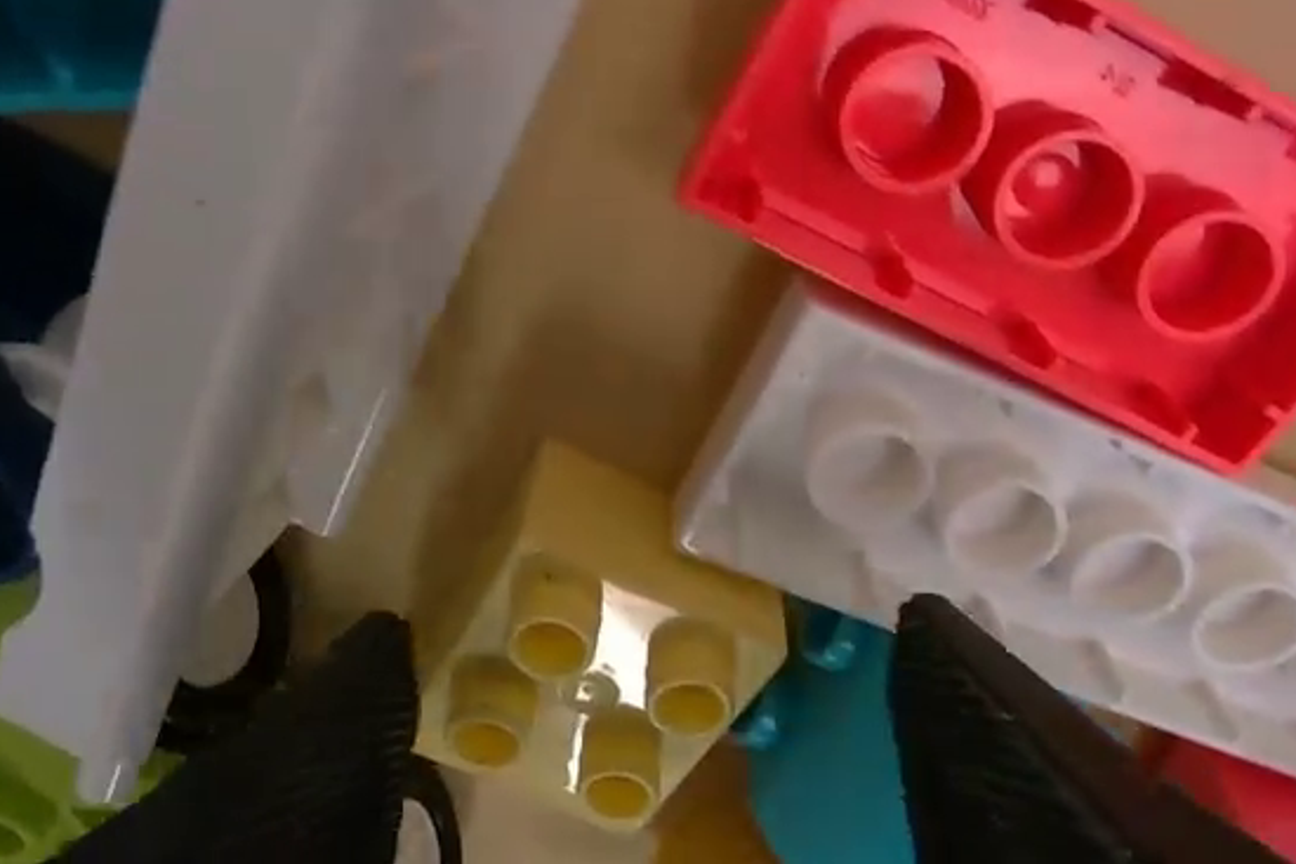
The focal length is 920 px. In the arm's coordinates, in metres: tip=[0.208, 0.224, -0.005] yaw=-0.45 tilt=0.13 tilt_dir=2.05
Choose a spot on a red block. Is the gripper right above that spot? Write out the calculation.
Red block: pixel (1016, 184)
Where the gripper would land: (658, 628)
Offset right in the picture ≈ 0.034 m
Offset up in the picture ≈ 0.047 m
Picture right, in the arm's axes = (cos(yaw), sin(yaw)) = (cos(-0.45), sin(-0.45)) = (0.900, -0.435)
Picture up, in the arm's axes = (-sin(yaw), cos(yaw)) = (0.435, 0.900)
Move = offset right * picture right + offset up * picture up = 0.034 * (0.900, -0.435) + 0.047 * (0.435, 0.900) = (0.051, 0.028) m
New position = tip + move = (0.208, 0.224) + (0.051, 0.028) = (0.259, 0.252) m
Length of the move = sqrt(0.051^2 + 0.028^2) = 0.058 m
Lined up (within 0.02 m)? 0.058 >= 0.02, so no
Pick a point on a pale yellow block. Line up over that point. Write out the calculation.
Pale yellow block: pixel (561, 540)
Where the gripper would land: (658, 628)
Offset right in the picture ≈ -0.010 m
Offset up in the picture ≈ 0.010 m
Picture right, in the arm's axes = (cos(yaw), sin(yaw)) = (cos(-0.45), sin(-0.45)) = (0.900, -0.435)
Picture up, in the arm's axes = (-sin(yaw), cos(yaw)) = (0.435, 0.900)
Move = offset right * picture right + offset up * picture up = -0.010 * (0.900, -0.435) + 0.010 * (0.435, 0.900) = (-0.005, 0.013) m
New position = tip + move = (0.208, 0.224) + (-0.005, 0.013) = (0.203, 0.237) m
Length of the move = sqrt((-0.005)^2 + 0.013^2) = 0.014 m
Already lined up (within 0.02 m)? 0.014 < 0.02, so yes
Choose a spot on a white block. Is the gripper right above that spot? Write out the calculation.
White block: pixel (983, 497)
Where the gripper would land: (658, 628)
Offset right in the picture ≈ 0.034 m
Offset up in the picture ≈ 0.014 m
Picture right, in the arm's axes = (cos(yaw), sin(yaw)) = (cos(-0.45), sin(-0.45)) = (0.900, -0.435)
Picture up, in the arm's axes = (-sin(yaw), cos(yaw)) = (0.435, 0.900)
Move = offset right * picture right + offset up * picture up = 0.034 * (0.900, -0.435) + 0.014 * (0.435, 0.900) = (0.037, -0.002) m
New position = tip + move = (0.208, 0.224) + (0.037, -0.002) = (0.245, 0.222) m
Length of the move = sqrt(0.037^2 + (-0.002)^2) = 0.037 m
Lined up (within 0.02 m)? 0.037 >= 0.02, so no
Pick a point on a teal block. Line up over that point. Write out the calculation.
Teal block: pixel (837, 785)
Where the gripper would land: (658, 628)
Offset right in the picture ≈ 0.021 m
Offset up in the picture ≈ -0.022 m
Picture right, in the arm's axes = (cos(yaw), sin(yaw)) = (cos(-0.45), sin(-0.45)) = (0.900, -0.435)
Picture up, in the arm's axes = (-sin(yaw), cos(yaw)) = (0.435, 0.900)
Move = offset right * picture right + offset up * picture up = 0.021 * (0.900, -0.435) + (-0.022) * (0.435, 0.900) = (0.009, -0.029) m
New position = tip + move = (0.208, 0.224) + (0.009, -0.029) = (0.217, 0.195) m
Length of the move = sqrt(0.009^2 + (-0.029)^2) = 0.030 m
Already lined up (within 0.02 m)? 0.030 >= 0.02, so no
